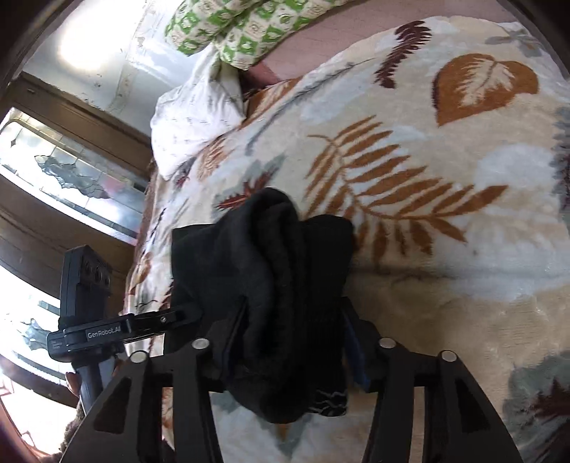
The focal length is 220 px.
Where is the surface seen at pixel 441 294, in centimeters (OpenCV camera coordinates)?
(7.9, 2.6, 9.3)

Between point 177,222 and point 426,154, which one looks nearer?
point 426,154

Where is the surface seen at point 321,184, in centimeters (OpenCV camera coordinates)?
(2.7, -5.4, 18.8)

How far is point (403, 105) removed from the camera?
0.502 feet

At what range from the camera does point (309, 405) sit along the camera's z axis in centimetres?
8.9

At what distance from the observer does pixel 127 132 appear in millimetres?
837

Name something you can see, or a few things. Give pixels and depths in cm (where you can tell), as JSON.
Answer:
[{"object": "pants", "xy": [271, 264]}, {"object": "white pillow", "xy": [192, 110], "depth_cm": 39.6}, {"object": "window", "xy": [53, 171]}]

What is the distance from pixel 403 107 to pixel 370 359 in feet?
0.658

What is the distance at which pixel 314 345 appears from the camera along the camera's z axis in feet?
0.326

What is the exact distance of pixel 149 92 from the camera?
0.736m

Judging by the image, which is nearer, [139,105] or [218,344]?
[218,344]

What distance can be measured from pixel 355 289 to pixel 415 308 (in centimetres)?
4.0

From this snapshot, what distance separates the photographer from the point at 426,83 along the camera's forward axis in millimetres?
139

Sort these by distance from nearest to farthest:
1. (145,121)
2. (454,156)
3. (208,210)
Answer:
(454,156) < (208,210) < (145,121)

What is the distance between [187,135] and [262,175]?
32.8 cm

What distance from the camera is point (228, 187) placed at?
12.37 inches

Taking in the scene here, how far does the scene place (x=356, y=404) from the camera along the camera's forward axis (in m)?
0.097

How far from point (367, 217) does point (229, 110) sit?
1.295ft
